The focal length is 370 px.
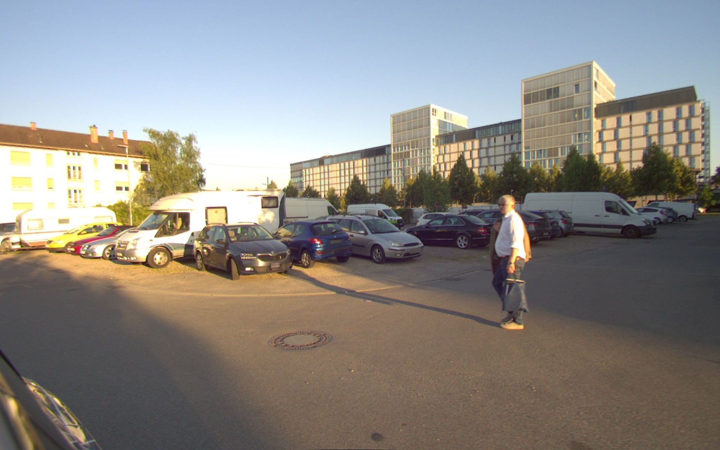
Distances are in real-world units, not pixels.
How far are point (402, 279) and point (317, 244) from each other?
9.85ft

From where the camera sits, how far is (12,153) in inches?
1618

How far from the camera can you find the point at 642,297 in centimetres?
652

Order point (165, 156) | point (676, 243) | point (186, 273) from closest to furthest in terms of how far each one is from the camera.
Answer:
point (186, 273) < point (676, 243) < point (165, 156)

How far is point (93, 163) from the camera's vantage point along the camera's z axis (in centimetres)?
4655

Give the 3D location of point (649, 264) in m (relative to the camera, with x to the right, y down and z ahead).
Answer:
(8.29, 1.13, 10.51)

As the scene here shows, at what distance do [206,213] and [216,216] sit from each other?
0.51 meters

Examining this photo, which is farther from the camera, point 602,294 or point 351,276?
point 351,276

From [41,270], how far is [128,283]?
634 centimetres

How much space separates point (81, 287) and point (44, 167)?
44.9 meters

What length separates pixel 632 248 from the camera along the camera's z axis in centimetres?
1508

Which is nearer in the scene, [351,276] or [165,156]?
[351,276]

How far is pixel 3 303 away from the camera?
7.28 meters

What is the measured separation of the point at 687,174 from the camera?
67265 mm

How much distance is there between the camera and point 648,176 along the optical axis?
52.5 meters

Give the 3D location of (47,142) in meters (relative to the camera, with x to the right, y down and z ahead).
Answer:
(-36.44, -9.41, 44.44)

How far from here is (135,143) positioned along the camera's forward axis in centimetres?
5438

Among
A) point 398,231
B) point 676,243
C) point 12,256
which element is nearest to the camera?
point 398,231

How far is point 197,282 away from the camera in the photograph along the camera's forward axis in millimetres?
9674

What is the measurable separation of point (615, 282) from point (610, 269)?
188cm

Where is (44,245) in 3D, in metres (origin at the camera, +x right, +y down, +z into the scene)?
(-15.91, 1.08, 19.20)

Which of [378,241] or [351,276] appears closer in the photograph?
[351,276]

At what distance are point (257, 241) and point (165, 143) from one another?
40.7m
